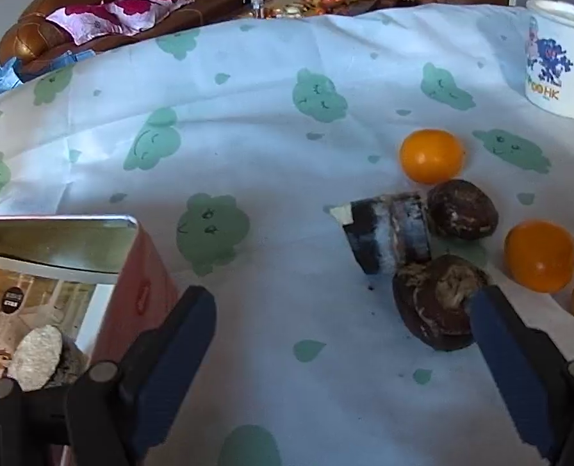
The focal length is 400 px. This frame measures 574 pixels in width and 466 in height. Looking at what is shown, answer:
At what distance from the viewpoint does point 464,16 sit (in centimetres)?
34.5

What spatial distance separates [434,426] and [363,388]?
0.107 ft

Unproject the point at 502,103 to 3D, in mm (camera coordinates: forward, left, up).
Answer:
(307, -197, 117)

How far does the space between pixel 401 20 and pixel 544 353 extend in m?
0.369

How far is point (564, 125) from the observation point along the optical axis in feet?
0.893

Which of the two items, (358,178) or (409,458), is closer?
(409,458)

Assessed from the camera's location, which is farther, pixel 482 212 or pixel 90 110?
pixel 90 110

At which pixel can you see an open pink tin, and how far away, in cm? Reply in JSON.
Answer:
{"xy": [33, 256], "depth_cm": 20.6}

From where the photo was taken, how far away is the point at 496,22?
1.128ft

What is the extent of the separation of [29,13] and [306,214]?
9.048ft

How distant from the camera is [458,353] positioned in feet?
0.501

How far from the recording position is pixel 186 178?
266mm

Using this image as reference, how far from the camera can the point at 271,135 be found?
0.286m

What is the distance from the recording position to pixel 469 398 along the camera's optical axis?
5.38 inches

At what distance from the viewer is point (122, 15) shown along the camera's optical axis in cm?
206.6

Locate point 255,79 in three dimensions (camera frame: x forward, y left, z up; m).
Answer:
(0.329, 0.030, 0.135)

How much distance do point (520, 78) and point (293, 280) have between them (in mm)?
327

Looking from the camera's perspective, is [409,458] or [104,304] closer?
[409,458]

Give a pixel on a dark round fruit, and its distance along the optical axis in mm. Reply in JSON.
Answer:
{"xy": [437, 307], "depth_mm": 146}
